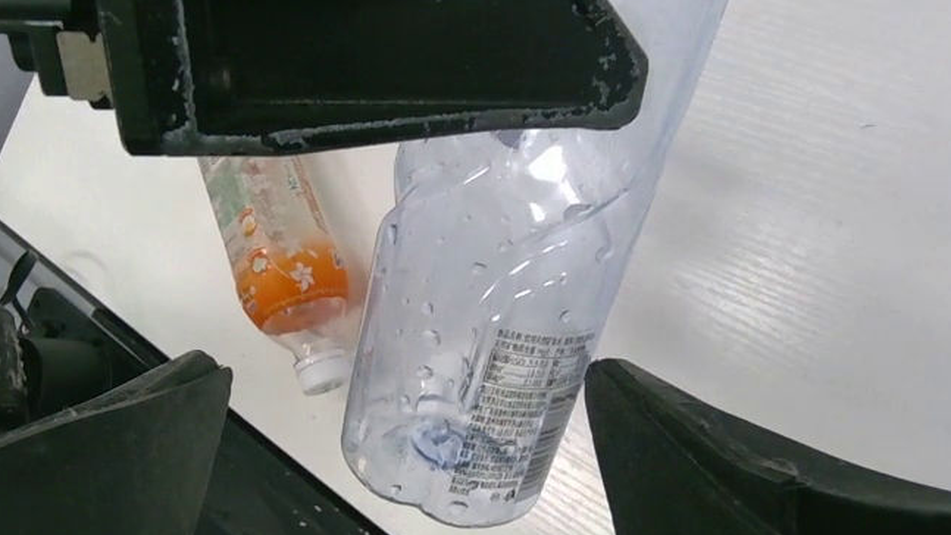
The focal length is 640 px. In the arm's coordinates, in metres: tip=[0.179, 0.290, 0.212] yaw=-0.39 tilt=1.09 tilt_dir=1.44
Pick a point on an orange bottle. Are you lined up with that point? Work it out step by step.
Orange bottle: pixel (291, 275)
Where the gripper would land if lowered vertically: (403, 368)
Gap right in the image ~ -0.142 m
Gap up in the image ~ 0.056 m
Image right, in the arm's axes = (cos(yaw), sin(yaw)) = (cos(-0.39), sin(-0.39)) = (0.925, -0.380)
Image up, in the arm's axes = (-sin(yaw), cos(yaw)) = (0.380, 0.925)
Move = gap right * image right + gap up * image up = -0.142 * (0.925, -0.380) + 0.056 * (0.380, 0.925) = (-0.110, 0.106) m
New position = tip + move = (0.179, 0.290) + (-0.110, 0.106) = (0.069, 0.396) m
Length of the move = sqrt((-0.110)**2 + 0.106**2) = 0.153 m
Lined up (within 0.02 m)? 0.153 >= 0.02, so no
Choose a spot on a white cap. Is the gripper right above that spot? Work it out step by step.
White cap: pixel (321, 371)
Where the gripper would land if lowered vertically: (403, 368)
Gap right in the image ~ -0.132 m
Gap up in the image ~ 0.004 m
Image right, in the arm's axes = (cos(yaw), sin(yaw)) = (cos(-0.39), sin(-0.39)) = (0.925, -0.380)
Image up, in the arm's axes = (-sin(yaw), cos(yaw)) = (0.380, 0.925)
Move = gap right * image right + gap up * image up = -0.132 * (0.925, -0.380) + 0.004 * (0.380, 0.925) = (-0.121, 0.054) m
New position = tip + move = (0.179, 0.290) + (-0.121, 0.054) = (0.058, 0.344) m
Length of the move = sqrt((-0.121)**2 + 0.054**2) = 0.133 m
Lined up (within 0.02 m)? 0.133 >= 0.02, so no
